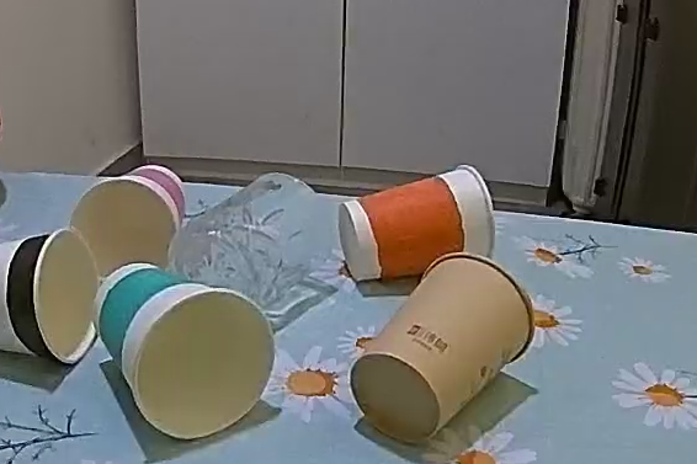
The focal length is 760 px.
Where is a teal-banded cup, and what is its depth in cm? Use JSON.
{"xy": [181, 346], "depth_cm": 34.8}
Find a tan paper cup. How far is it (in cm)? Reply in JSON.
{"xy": [441, 344], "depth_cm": 34.9}
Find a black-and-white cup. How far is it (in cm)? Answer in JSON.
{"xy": [4, 297], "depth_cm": 39.4}
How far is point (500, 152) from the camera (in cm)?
171.7
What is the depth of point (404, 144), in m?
1.760
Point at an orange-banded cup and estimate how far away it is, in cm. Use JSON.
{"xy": [418, 223], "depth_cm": 48.4}
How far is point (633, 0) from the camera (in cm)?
118.5
